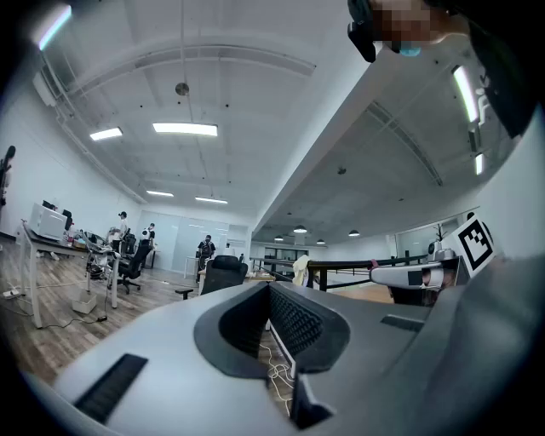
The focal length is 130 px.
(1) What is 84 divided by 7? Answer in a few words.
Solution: It is 12.
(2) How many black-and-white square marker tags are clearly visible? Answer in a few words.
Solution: Just one.
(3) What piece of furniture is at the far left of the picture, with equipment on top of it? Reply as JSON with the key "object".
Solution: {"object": "table"}
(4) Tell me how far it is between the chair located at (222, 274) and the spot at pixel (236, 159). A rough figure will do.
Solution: roughly 3.4 metres
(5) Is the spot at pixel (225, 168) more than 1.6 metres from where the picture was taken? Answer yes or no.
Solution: yes
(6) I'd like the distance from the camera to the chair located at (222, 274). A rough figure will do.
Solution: roughly 1.4 metres
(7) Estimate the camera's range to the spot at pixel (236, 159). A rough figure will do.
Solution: roughly 3.6 metres
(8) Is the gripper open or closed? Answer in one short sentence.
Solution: The gripper is open.
